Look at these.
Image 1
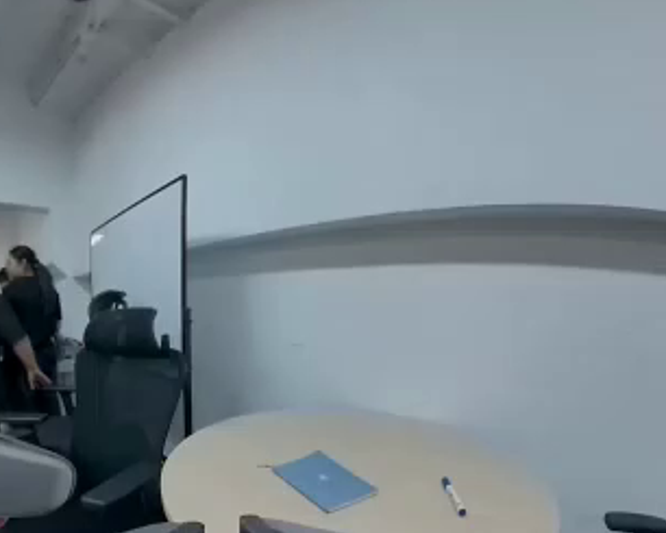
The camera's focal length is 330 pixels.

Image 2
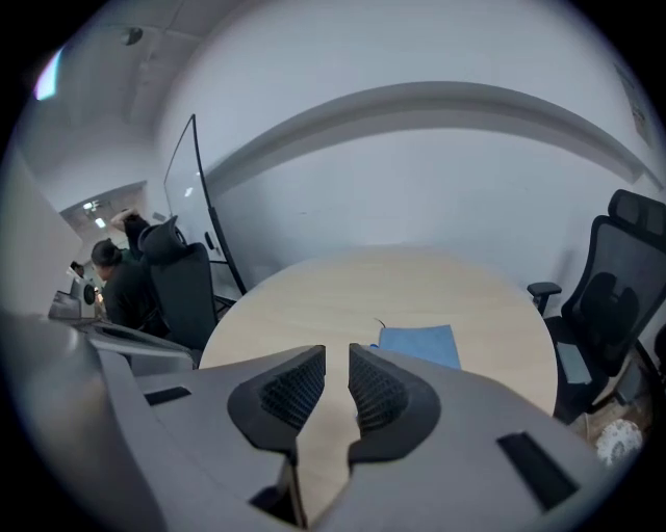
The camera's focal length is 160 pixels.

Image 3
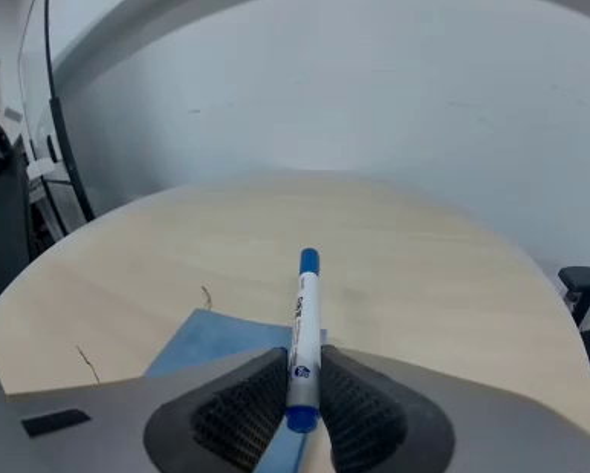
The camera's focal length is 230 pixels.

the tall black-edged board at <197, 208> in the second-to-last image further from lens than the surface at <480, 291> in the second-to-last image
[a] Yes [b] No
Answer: a
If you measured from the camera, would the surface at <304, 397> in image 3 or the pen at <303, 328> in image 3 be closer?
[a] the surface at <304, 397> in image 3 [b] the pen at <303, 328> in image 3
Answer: a
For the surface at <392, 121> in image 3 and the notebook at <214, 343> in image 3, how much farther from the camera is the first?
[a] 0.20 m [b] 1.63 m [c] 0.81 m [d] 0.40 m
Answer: d
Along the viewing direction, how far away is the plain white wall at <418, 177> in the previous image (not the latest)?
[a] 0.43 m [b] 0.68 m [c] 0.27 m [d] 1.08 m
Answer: b
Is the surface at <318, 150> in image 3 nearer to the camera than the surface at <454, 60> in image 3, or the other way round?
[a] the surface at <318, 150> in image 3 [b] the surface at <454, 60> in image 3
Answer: b
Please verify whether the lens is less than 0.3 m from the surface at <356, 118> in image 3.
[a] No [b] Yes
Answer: a
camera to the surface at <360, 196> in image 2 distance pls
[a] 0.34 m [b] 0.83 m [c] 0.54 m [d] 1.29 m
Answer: b
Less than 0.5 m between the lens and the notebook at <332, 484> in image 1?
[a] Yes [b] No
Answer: b
